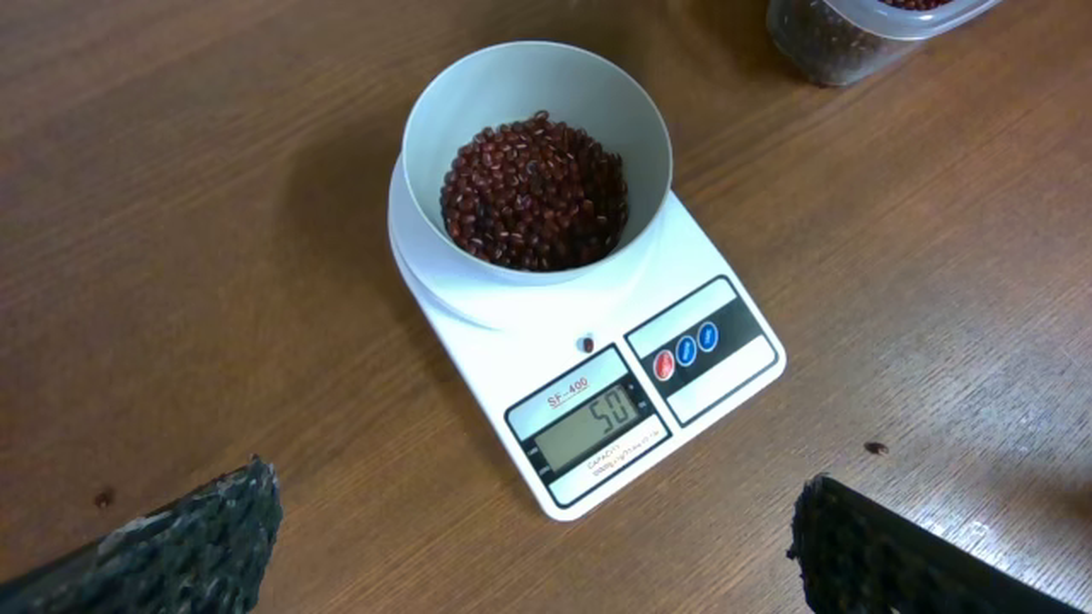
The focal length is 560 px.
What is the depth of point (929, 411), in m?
0.31
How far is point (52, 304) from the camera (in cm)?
29.7
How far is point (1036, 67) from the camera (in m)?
0.39
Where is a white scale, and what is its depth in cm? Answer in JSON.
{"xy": [592, 411], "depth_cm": 27.7}
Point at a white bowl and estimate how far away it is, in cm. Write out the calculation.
Position in the image: (514, 79)
Edges: (491, 49), (585, 272)
Span in pixels = sqrt((585 - 491)**2 + (272 - 49)**2) = 242 px
Actual span ~ 11.4 cm
Depth = focal length * actual span / span in pixels = 560 * 11.4 / 242 = 26.4 cm
